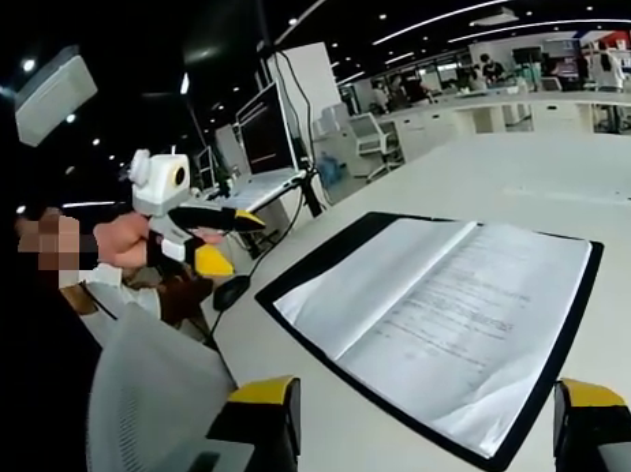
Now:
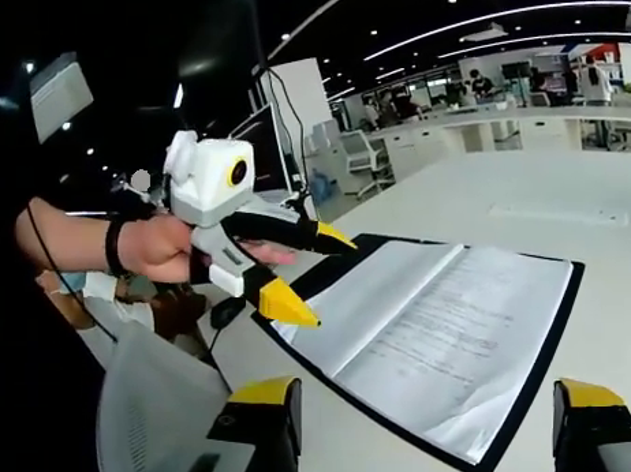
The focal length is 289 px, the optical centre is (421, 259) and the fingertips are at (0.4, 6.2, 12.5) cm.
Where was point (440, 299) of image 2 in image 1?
[452, 277]
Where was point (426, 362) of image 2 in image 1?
[437, 344]
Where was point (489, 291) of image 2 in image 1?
[504, 269]
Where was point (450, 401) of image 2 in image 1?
[462, 387]
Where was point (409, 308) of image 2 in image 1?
[418, 287]
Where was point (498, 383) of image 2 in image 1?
[514, 368]
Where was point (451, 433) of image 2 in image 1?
[463, 422]
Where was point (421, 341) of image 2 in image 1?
[431, 322]
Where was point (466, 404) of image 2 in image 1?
[480, 391]
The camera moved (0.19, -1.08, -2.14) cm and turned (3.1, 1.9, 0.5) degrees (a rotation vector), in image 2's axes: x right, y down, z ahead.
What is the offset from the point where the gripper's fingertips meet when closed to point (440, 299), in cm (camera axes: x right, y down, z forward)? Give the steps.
Match in image 1: (452, 277)
Lens distortion: small
Corrected for the turn = (452, 277) rotated by (-3.1, -1.9, -0.5) degrees = (443, 292)
Shift in y = 292 - 299 = -7 px, too small to triangulate
Depth by eye ~ 37.3 cm
Right of the camera = (x - centre x) * depth / focal length = (440 - 421) * 37.3 / 289 = 2.5 cm
Down from the camera = (y - centre y) * depth / focal length = (299 - 259) * 37.3 / 289 = 5.2 cm
From the fingertips = (right, down, depth) - fingertips = (2.5, 5.2, 37.3) - (0.4, 6.2, 12.5) = (2.1, -1.0, 24.8) cm
Between the fingers? no
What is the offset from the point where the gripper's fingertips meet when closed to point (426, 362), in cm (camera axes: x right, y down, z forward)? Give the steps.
Match in image 1: (437, 344)
Lens distortion: small
Corrected for the turn = (437, 344) rotated by (-3.1, -1.9, -0.5) degrees = (428, 361)
Shift in x = 428 - 426 = 2 px, too small to triangulate
Depth by eye ~ 28.9 cm
Right of the camera ~ 0.5 cm
Down from the camera ~ 10.8 cm
From the fingertips = (right, down, depth) - fingertips = (0.5, 10.8, 28.9) - (0.4, 6.2, 12.5) = (0.1, 4.6, 16.4) cm
Between the fingers? no
